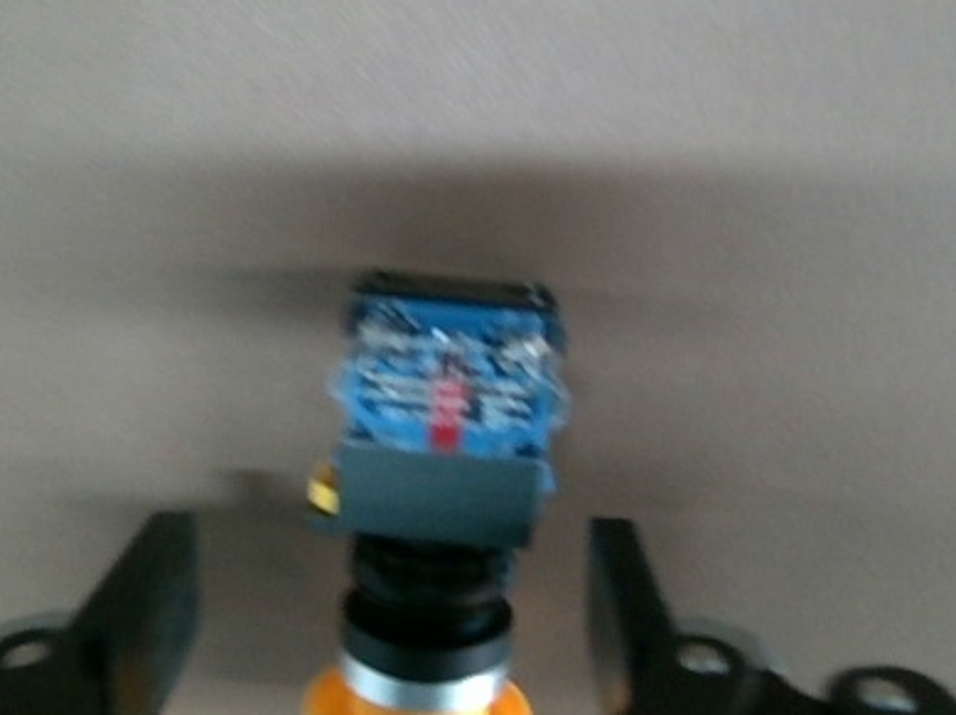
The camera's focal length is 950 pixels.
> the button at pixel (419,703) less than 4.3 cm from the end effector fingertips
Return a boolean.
True
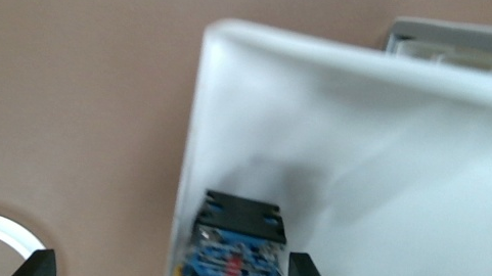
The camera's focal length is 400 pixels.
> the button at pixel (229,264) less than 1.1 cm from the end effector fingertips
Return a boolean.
False
